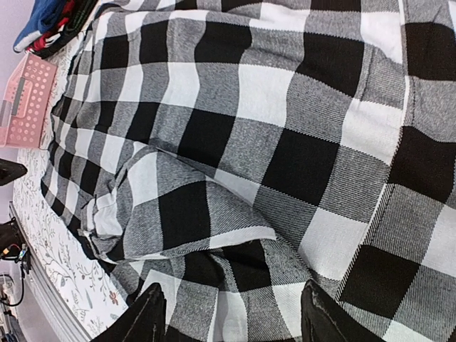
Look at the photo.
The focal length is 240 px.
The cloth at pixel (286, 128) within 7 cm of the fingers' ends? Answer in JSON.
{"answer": false}
